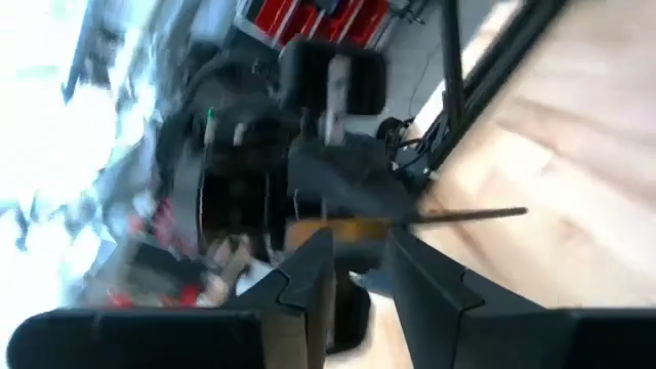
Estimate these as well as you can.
camera range to the surface at column 477, row 99 (millimetres) ... 498
foreground pick, the surface at column 558, row 193 vs the surface at column 74, row 46 ... surface at column 558, row 193
depth of the surface at column 398, row 24 (millimetres) ... 4018
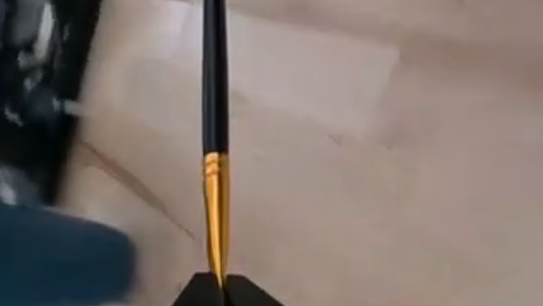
camera range to the surface at column 506, row 64 (millimetres) ... 216
foreground pick, the surface at column 58, row 296 vs the surface at column 72, row 38 ... surface at column 58, row 296
depth of the surface at column 456, row 187 (millimetres) ... 220
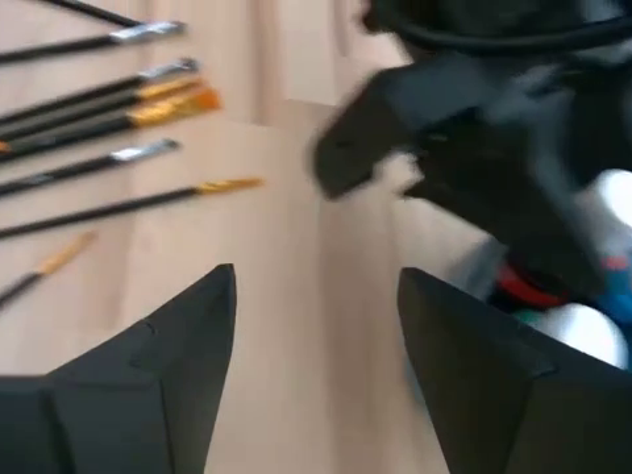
camera range to the surface at column 233, row 421 (millimetres) ... 207
foreground pick, the surface at column 244, row 154 vs the surface at column 449, row 73 ... surface at column 449, row 73
depth of the surface at column 425, row 121 (millimetres) ... 108
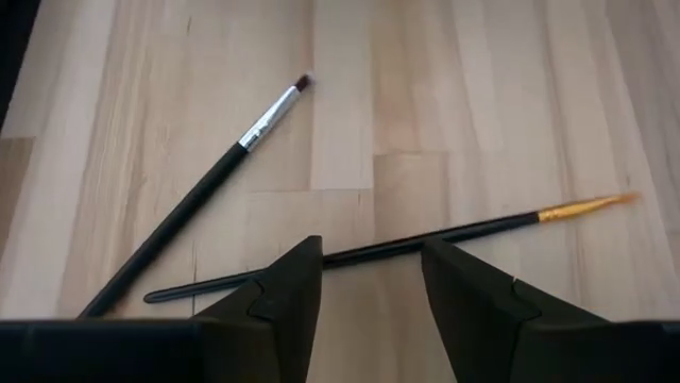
camera range to the surface at column 565, row 267 (millimetres) ... 109
foreground pick, the surface at column 121, row 43 vs the surface at column 528, row 249 ... surface at column 528, row 249
depth of the surface at column 166, row 149 (millimetres) ... 136
